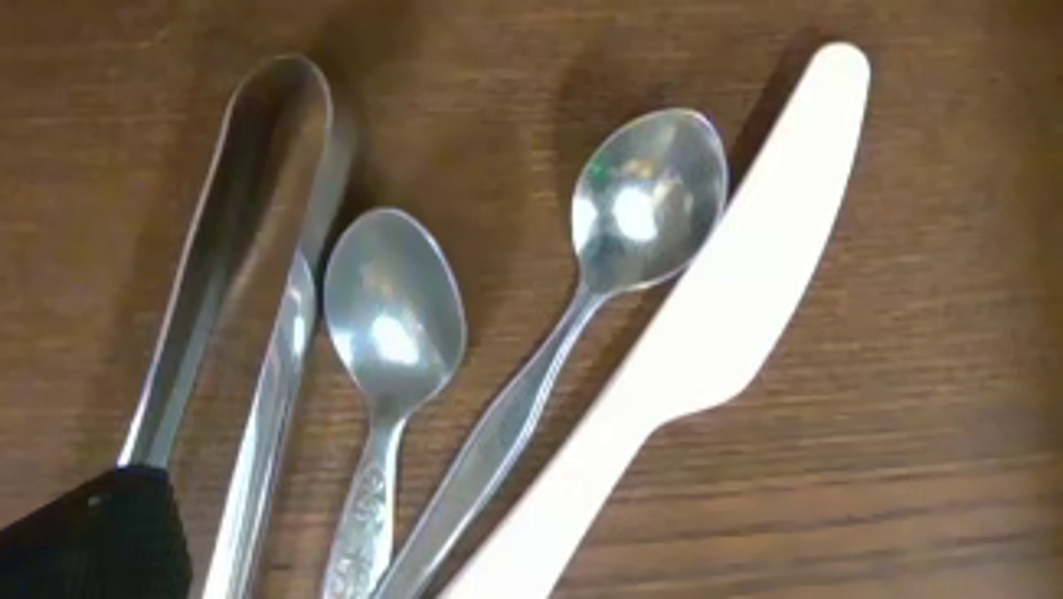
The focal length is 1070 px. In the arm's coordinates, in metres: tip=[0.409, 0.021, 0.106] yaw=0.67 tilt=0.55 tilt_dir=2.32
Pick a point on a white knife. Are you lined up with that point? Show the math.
White knife: pixel (701, 351)
Where the gripper would land: (713, 372)
Offset right in the picture ~ -0.003 m
Offset up in the picture ~ 0.003 m
Picture right, in the arm's axes = (cos(yaw), sin(yaw)) = (cos(0.67), sin(0.67)) = (0.784, 0.621)
Picture up, in the arm's axes = (-sin(yaw), cos(yaw)) = (-0.621, 0.784)
Move = offset right * picture right + offset up * picture up = -0.003 * (0.784, 0.621) + 0.003 * (-0.621, 0.784) = (-0.004, 0.000) m
Target = tip + move = (0.409, 0.021) + (-0.004, 0.000) = (0.405, 0.021) m
Length of the move = sqrt((-0.004)**2 + 0.000**2) = 0.004 m
Lined up (within 0.02 m)? 0.004 < 0.02, so yes
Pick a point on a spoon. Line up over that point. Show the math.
Spoon: pixel (387, 292)
Where the gripper would land: (713, 372)
Offset right in the picture ~ -0.060 m
Offset up in the picture ~ 0.014 m
Picture right, in the arm's axes = (cos(yaw), sin(yaw)) = (cos(0.67), sin(0.67)) = (0.784, 0.621)
Picture up, in the arm's axes = (-sin(yaw), cos(yaw)) = (-0.621, 0.784)
Move = offset right * picture right + offset up * picture up = -0.060 * (0.784, 0.621) + 0.014 * (-0.621, 0.784) = (-0.056, -0.026) m
Target = tip + move = (0.409, 0.021) + (-0.056, -0.026) = (0.353, -0.005) m
Length of the move = sqrt((-0.056)**2 + (-0.026)**2) = 0.062 m
Already lined up (within 0.02 m)? 0.062 >= 0.02, so no
